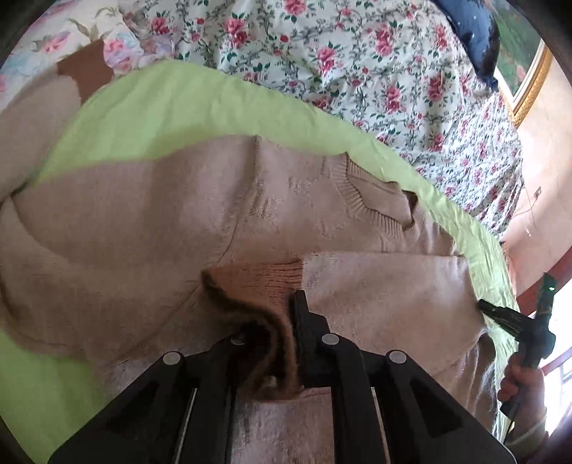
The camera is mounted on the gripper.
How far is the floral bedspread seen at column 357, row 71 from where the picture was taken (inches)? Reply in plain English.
Maybe 11.4 inches.
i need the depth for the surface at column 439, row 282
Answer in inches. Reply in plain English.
It's roughly 9.4 inches from the lens.
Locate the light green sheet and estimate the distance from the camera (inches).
column 161, row 106, 7.2 inches
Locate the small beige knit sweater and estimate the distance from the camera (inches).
column 142, row 213, 5.1 inches
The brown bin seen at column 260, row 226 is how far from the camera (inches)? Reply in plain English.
I can't spot any brown bin.
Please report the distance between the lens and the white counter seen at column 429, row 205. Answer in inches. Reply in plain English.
There isn't a white counter in this view.
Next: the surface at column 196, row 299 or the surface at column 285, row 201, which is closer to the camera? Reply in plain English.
It's the surface at column 196, row 299.
